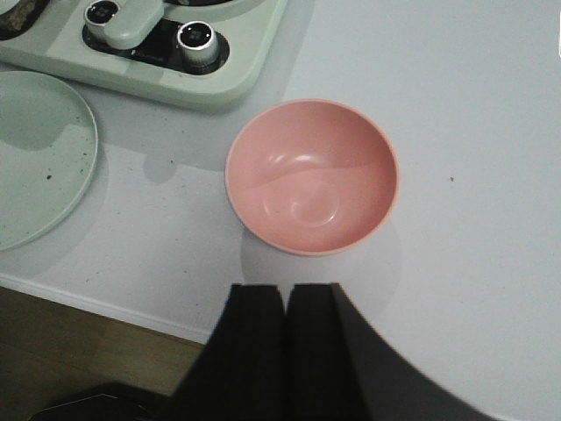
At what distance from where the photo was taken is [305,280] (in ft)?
1.202

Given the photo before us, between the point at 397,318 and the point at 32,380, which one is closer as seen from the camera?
the point at 397,318

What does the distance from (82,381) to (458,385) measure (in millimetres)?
1013

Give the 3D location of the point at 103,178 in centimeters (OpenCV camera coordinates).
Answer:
(-15.9, -2.0, 39.7)

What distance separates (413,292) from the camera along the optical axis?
1.175 ft

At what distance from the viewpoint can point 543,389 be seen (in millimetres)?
328

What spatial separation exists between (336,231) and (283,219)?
47mm

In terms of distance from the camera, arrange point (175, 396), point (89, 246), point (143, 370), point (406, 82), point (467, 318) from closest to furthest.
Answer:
point (175, 396), point (467, 318), point (89, 246), point (406, 82), point (143, 370)

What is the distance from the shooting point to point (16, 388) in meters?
1.073

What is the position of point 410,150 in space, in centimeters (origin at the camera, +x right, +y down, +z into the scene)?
(12.5, -4.7, 40.9)

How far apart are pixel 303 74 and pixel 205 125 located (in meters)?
0.114

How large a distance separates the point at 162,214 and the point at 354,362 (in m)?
0.330

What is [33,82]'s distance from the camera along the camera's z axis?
1.377 ft

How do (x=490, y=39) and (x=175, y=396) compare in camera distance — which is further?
(x=490, y=39)

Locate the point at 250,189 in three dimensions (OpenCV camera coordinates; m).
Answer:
(-0.023, -0.009, 0.364)

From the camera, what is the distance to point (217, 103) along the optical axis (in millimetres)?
377

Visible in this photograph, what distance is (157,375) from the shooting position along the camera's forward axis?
42.11 inches

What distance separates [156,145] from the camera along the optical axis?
0.411 metres

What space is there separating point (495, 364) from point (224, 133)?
302mm

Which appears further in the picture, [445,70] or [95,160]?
[445,70]

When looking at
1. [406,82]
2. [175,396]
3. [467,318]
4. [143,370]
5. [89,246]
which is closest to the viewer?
[175,396]

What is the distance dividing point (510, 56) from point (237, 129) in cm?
29.2

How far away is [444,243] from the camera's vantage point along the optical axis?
37.3cm
